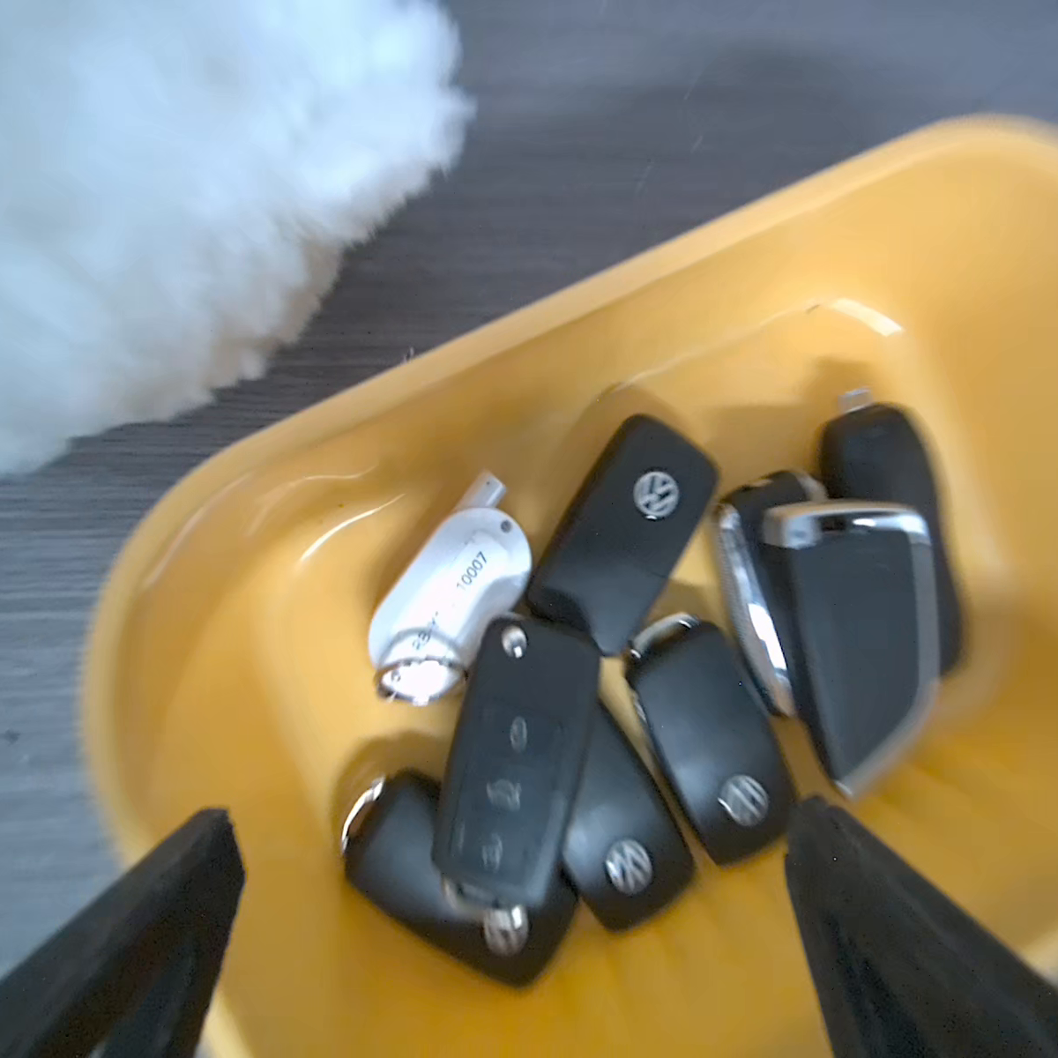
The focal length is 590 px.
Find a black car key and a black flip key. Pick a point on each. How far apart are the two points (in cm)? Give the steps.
Black car key: pixel (642, 501), depth ≈ 15.7 cm
Black flip key: pixel (629, 868), depth ≈ 15.9 cm
Difference across the image ≈ 9.3 cm
Depth difference = 15.9 − 15.7 = 0.2 cm
Total distance = √(difference across the image² + depth difference²) = √(9.3² + 0.2²) = 9.3 cm
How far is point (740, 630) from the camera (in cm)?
16.6
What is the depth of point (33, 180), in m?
0.087
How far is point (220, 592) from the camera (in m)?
0.147
